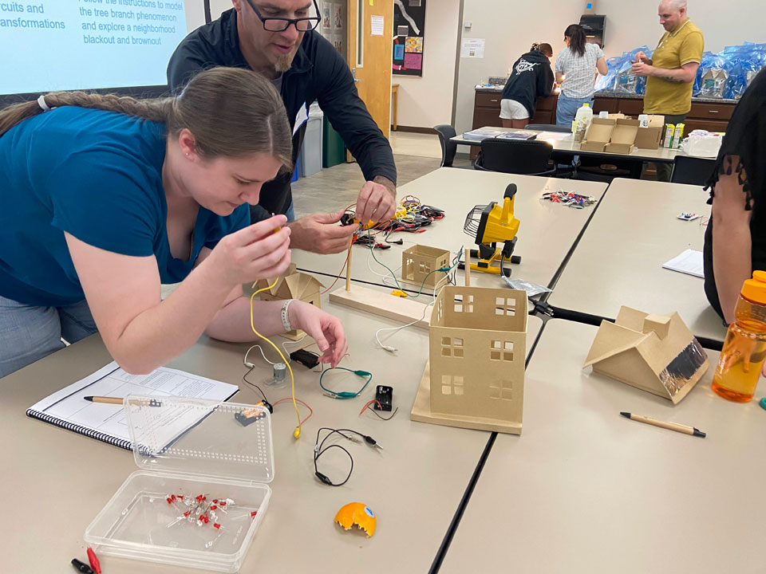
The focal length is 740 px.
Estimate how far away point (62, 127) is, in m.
0.972
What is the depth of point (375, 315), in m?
1.327
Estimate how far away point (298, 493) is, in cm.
88.9
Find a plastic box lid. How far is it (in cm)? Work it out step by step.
Pixel: (200, 437)
Edges: (128, 424), (272, 451)
Apparent span = sqrt((272 - 128)^2 + (451 - 424)^2) = 147 px
Real span ≈ 18.4 cm
Distance = focal length * real span / apparent span = 740 * 18.4 / 147 = 92.6 cm
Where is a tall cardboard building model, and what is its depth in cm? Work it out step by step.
Pixel: (475, 361)
Edges: (466, 426), (485, 289)
Apparent span = sqrt((485 - 466)^2 + (426 - 289)^2) = 138 px
Real span ≈ 18.9 cm
Distance = focal length * real span / apparent span = 740 * 18.9 / 138 = 101.3 cm
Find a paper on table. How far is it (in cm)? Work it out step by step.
Pixel: (121, 388)
Edges: (27, 412), (234, 385)
Apparent span = sqrt((234 - 27)^2 + (412 - 385)^2) = 209 px
Real span ≈ 29.9 cm
Distance = focal length * real span / apparent span = 740 * 29.9 / 209 = 105.9 cm
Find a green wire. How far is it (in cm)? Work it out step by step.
Pixel: (424, 279)
Edges: (373, 258), (453, 269)
Apparent span = sqrt((453 - 373)^2 + (269 - 258)^2) = 81 px
Real span ≈ 17.2 cm
Distance = focal length * real span / apparent span = 740 * 17.2 / 81 = 157.1 cm
